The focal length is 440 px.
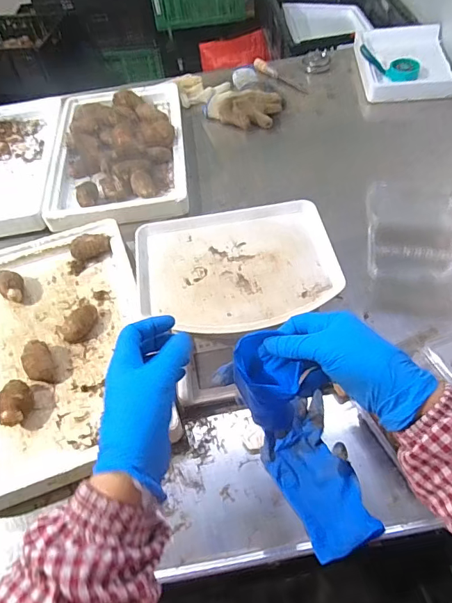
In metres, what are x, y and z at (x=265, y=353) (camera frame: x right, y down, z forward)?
(0.036, 0.047, 0.397)

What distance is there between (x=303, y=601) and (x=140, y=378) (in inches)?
43.00

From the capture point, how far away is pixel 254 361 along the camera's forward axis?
15.78 inches

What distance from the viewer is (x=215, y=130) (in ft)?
3.67

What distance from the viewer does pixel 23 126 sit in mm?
1167

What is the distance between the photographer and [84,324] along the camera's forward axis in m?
0.73

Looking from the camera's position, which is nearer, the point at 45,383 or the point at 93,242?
the point at 45,383

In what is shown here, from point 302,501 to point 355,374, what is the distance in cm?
29.1

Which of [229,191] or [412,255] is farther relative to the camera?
[229,191]

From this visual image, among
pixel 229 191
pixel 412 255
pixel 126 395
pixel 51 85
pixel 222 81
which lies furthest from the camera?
pixel 51 85

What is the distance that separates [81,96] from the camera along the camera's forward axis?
120.6 cm

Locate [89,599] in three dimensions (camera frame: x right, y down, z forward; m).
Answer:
(-0.079, 0.171, 0.250)

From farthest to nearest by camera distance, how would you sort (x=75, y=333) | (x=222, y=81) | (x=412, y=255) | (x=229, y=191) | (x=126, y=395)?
(x=222, y=81)
(x=229, y=191)
(x=412, y=255)
(x=75, y=333)
(x=126, y=395)

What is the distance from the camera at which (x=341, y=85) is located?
1.26m

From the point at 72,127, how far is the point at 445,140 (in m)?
0.89

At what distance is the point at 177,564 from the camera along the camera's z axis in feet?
1.77

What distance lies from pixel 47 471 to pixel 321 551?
367 mm

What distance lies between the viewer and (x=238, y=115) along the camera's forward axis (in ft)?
3.65

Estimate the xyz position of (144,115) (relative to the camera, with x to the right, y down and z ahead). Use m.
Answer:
(-0.205, -0.468, 1.099)

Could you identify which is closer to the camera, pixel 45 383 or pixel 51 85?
pixel 45 383

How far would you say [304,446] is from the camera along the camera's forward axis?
1.976 feet

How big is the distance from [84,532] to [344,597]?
1060 millimetres
